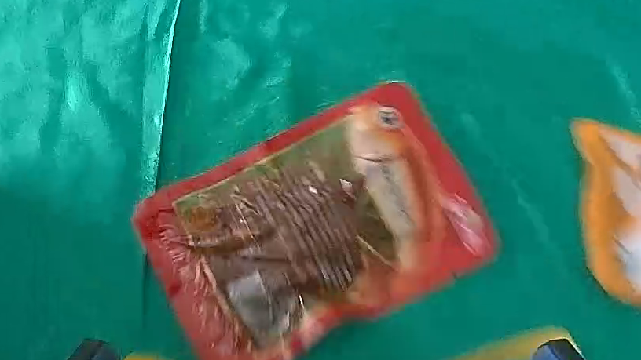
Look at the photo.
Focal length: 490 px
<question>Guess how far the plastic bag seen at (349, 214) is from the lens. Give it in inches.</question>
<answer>It's about 6.6 in away.</answer>
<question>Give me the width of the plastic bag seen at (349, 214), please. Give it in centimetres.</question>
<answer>I'd say 7.1 cm.</answer>
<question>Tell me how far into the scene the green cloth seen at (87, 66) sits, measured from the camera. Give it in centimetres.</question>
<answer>Somewhere near 21.4 cm.</answer>
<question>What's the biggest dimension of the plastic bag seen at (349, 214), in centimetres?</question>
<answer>Roughly 11.5 cm.</answer>
